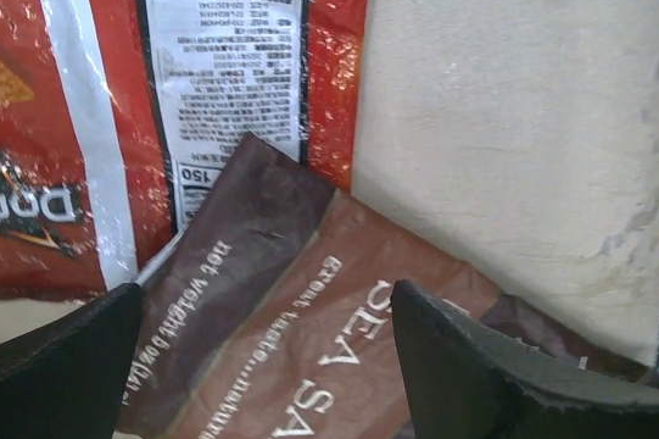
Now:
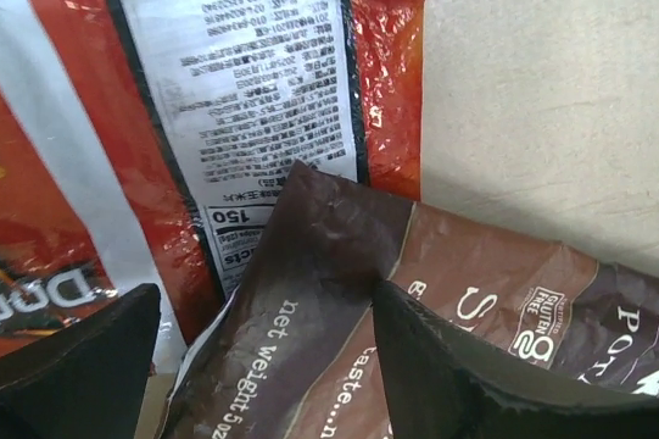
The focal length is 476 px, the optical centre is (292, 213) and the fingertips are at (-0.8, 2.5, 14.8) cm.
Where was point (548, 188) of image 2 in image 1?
[466, 217]
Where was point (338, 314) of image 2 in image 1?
[261, 264]
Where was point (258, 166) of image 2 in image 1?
[221, 133]
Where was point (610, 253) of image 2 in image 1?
[515, 287]
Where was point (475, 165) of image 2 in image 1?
[403, 181]
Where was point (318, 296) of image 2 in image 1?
[247, 244]
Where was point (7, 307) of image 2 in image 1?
[6, 208]
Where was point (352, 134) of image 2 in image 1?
[298, 125]
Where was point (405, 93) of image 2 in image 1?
[343, 103]
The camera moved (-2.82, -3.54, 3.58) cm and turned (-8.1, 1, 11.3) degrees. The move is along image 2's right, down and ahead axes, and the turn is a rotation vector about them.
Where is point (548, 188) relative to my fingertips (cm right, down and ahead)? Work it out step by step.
Same point in image 1: (466, 217)
Lens distortion: small
With the camera's turn undone = (466, 217) rotated by (8.1, -1, -11.3) degrees = (450, 116)
Shift in x = 450 - 548 = -98 px
Pixels from centre = 450 - 292 = 158 px
Depth = (focal length * move right - pixels from centre * move ahead) / shift = (476 * (-2.82) - 158 * 3.58) / (-98) = (-1342.32 - 565.64) / (-98) = -1907.96 / (-98) = 19.5 cm
Right of the camera = (x - centre x) * depth / focal length = (548 - 292) * 19.5 / 476 = 10.5 cm
Down from the camera = (y - centre y) * depth / focal length = (188 - 213) * 19.5 / 476 = -1.0 cm
From the fingertips = (right, down, depth) - fingertips = (10.5, -1.0, 19.5) - (-0.8, 2.5, 14.8) = (11.3, -3.5, 4.7) cm
Between the fingers? no
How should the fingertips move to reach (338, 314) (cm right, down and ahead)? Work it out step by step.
Same point in image 1: (261, 264)
Lens distortion: small
With the camera's turn undone = (261, 264) rotated by (8.1, -1, -11.3) degrees = (257, 203)
Shift in y = 203 - 314 = -111 px
Pixels from centre = 203 - 213 = -10 px
Depth = (focal length * move down - pixels from centre * move ahead) / shift = (476 * (-3.54) - (-10) * 3.58) / (-111) = (-1685.04 - (-35.8)) / (-111) = -1649.24 / (-111) = 14.9 cm
Right of the camera = (x - centre x) * depth / focal length = (338 - 292) * 14.9 / 476 = 1.4 cm
Down from the camera = (y - centre y) * depth / focal length = (314 - 213) * 14.9 / 476 = 3.2 cm
From the fingertips = (right, down, depth) - fingertips = (1.4, 3.2, 14.9) - (-0.8, 2.5, 14.8) = (2.2, 0.7, 0.1) cm
Between the fingers? maybe
